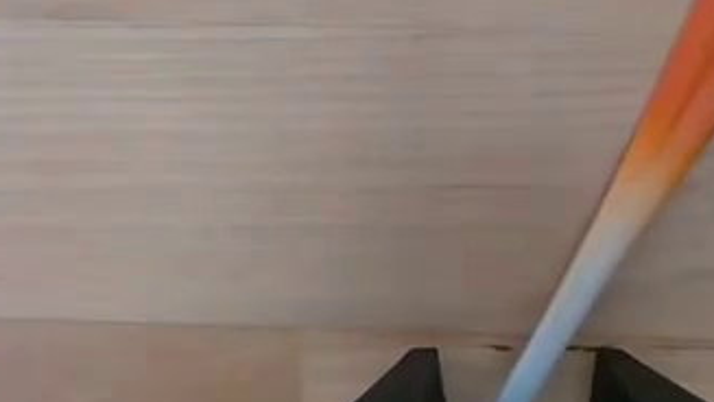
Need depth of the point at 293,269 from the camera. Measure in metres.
0.111 metres.

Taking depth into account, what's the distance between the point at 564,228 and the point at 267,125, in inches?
1.9 inches.

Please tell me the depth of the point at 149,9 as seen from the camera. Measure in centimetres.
11.7 centimetres.

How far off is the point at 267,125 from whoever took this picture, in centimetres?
11.3 centimetres.

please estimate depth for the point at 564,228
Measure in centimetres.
10.3 centimetres.

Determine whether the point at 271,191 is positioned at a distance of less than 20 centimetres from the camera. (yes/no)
Yes.

